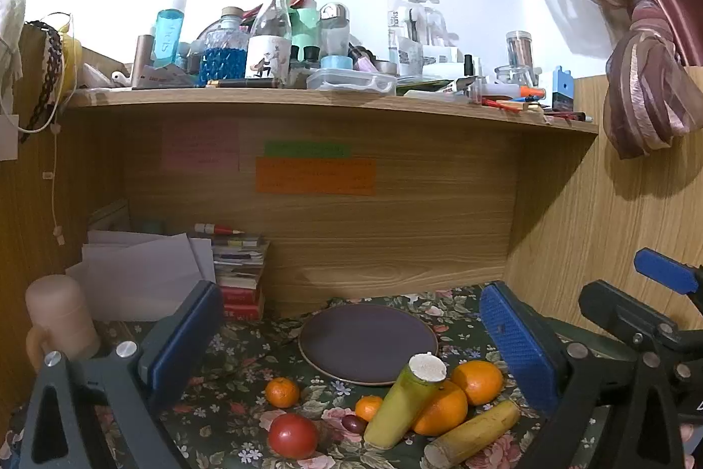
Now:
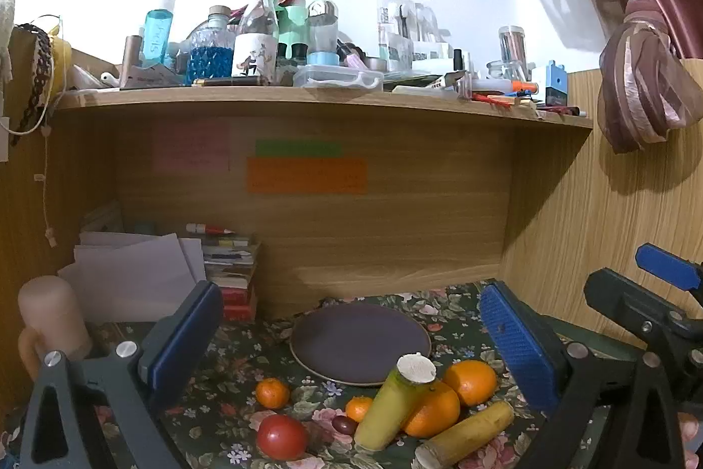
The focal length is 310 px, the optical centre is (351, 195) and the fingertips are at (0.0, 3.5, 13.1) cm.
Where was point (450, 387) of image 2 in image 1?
[458, 386]
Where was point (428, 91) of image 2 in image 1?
[439, 95]
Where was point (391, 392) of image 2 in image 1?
[402, 391]
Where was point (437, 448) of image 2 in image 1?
[446, 446]
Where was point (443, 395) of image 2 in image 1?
[452, 394]
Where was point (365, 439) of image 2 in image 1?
[374, 437]
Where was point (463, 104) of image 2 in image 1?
[474, 109]
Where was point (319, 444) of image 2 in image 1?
[329, 442]
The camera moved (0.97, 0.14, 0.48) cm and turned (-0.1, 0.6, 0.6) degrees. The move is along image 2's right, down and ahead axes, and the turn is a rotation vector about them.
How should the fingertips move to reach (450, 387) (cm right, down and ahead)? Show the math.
Same point in image 1: (458, 386)
Lens distortion: too large to triangulate
Depth by eye ≈ 27.7 cm
Right of the camera ≈ 10.8 cm
Down from the camera ≈ 20.8 cm
Offset = (right, down, depth) − fingertips = (10.8, 20.8, 27.7) − (0.0, 3.5, 13.1) = (10.8, 17.3, 14.6) cm
Between the fingers? no
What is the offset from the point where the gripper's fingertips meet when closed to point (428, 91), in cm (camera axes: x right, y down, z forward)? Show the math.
Same point in image 1: (439, 95)
Lens distortion: small
With the camera's turn undone = (439, 95) rotated by (0.1, -0.6, -0.6) degrees = (435, 94)
Parallax in x = 435 − 428 = 7 px, too small to triangulate
Depth by eye ≈ 32.0 cm
Right of the camera ≈ 8.4 cm
Down from the camera ≈ -11.4 cm
Offset = (right, down, depth) − fingertips = (8.4, -11.4, 32.0) − (0.0, 3.5, 13.1) = (8.4, -14.9, 18.9) cm
Between the fingers? no
